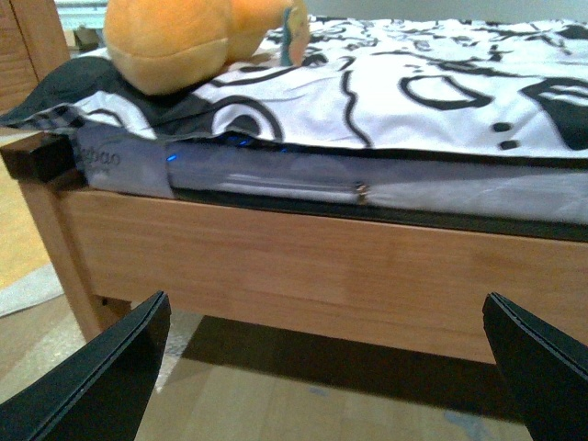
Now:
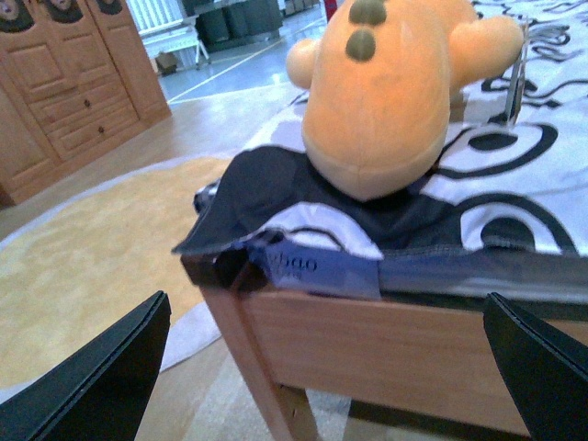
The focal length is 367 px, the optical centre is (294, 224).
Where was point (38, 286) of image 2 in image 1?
out of view
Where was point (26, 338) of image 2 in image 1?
out of view
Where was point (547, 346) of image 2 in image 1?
on the gripper
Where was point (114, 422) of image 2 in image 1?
on the gripper
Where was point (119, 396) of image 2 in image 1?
on the gripper
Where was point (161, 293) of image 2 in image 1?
on the gripper
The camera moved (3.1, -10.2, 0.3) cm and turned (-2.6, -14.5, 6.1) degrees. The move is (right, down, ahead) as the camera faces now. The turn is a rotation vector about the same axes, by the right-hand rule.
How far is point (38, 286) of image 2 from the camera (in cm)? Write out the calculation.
Same point in image 1: out of view, so can't triangulate
Depth by eye ≈ 127.9 cm
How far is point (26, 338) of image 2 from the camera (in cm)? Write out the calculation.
Same point in image 1: out of view, so can't triangulate
Depth by eye ≈ 105.3 cm
